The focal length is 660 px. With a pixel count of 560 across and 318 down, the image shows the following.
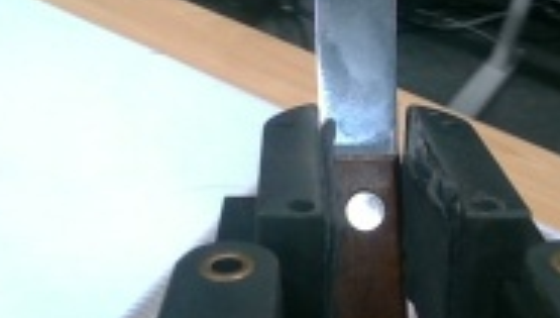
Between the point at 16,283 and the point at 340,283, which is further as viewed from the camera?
the point at 16,283

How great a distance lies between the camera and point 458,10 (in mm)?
1814

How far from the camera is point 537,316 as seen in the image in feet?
0.214

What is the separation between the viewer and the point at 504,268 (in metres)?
0.074

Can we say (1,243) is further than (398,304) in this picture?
Yes

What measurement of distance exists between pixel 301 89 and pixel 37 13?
7.66 inches

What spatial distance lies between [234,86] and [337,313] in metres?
0.349

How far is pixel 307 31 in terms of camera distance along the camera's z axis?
1.724m

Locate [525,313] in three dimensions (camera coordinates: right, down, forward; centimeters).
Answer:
(2.6, 1.6, 6.8)

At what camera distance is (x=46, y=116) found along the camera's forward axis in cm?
38.5

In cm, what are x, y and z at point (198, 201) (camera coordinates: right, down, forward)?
(-4.2, 2.2, 34.9)

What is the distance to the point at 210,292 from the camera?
0.218 feet

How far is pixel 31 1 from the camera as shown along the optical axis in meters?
0.477

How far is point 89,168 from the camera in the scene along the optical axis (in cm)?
35.8

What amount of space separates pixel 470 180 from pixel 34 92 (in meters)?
0.367

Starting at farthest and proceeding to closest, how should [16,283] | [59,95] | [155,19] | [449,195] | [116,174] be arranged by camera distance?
[155,19]
[59,95]
[116,174]
[16,283]
[449,195]

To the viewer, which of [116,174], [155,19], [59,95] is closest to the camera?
[116,174]

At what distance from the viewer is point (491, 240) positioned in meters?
0.073

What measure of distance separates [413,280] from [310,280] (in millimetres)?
18

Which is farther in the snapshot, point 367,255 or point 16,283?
point 16,283

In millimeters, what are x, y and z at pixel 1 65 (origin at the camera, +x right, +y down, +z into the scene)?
(-175, -60, 419)

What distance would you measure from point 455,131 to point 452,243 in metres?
0.024

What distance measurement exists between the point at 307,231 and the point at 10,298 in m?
0.254
